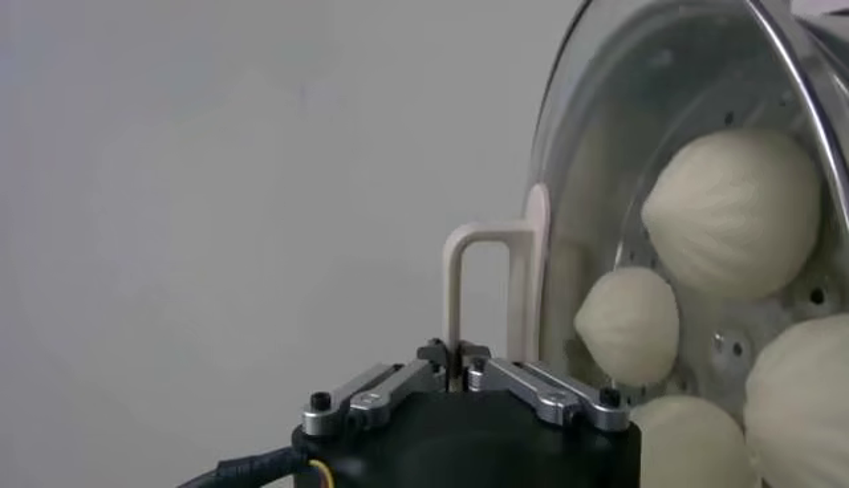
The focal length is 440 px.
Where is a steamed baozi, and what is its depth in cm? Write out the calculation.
Location: (732, 202)
Edge pixels: (730, 130), (730, 297)
Apparent span = 297 − 130 = 167 px
Physical span ≈ 7.5 cm
Depth = focal length × physical span / apparent span = 440 × 7.5 / 167 = 19.8 cm
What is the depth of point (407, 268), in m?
0.550
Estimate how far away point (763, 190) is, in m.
0.178
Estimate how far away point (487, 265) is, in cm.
55.4
